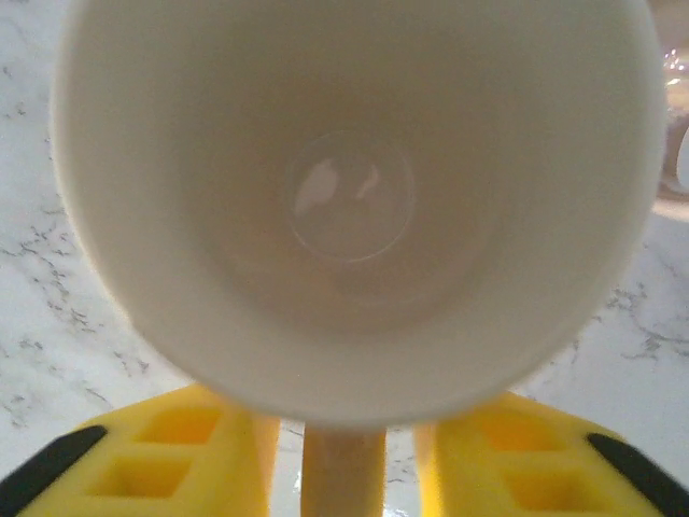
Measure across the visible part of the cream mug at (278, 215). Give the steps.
Actual size ~ 7.3 cm
Edges: (70, 215), (646, 215)
Apparent size = 646 - 70 = 576 px
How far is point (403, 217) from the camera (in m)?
0.140
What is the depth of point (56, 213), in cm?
15.7
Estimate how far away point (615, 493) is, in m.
0.052
